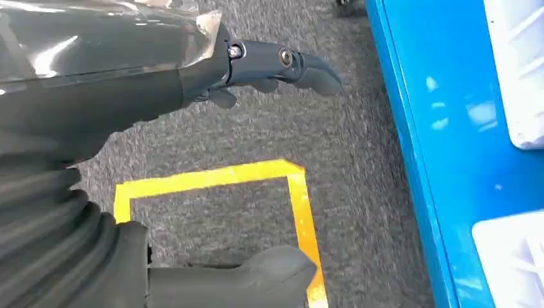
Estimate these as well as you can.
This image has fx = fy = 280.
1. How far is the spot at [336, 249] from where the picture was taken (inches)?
16.3 in
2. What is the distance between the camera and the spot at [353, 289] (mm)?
407 mm
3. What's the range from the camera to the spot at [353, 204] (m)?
0.424 m
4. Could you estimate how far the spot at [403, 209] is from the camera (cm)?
42.6 cm
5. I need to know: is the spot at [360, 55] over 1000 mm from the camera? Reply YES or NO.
NO
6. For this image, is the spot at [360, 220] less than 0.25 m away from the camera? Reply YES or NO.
NO
